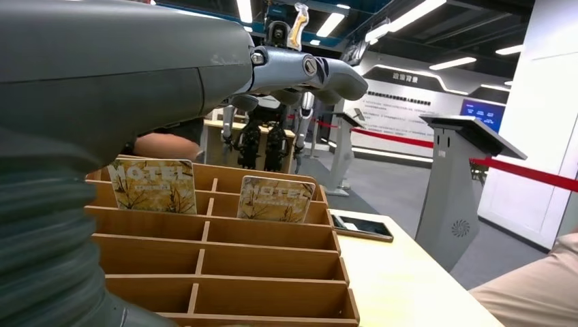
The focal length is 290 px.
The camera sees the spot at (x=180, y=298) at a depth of 16.5 cm.
